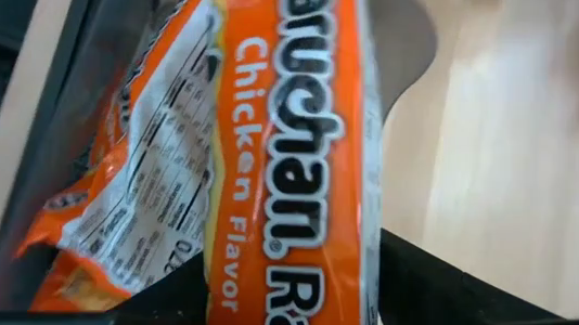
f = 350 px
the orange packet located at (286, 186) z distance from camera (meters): 0.062
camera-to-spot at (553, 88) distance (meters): 0.362
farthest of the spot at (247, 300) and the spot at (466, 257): spot at (466, 257)
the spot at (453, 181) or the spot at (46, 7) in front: spot at (46, 7)
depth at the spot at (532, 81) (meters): 0.350
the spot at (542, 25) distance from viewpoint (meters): 0.362
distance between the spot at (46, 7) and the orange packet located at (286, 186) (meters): 0.189
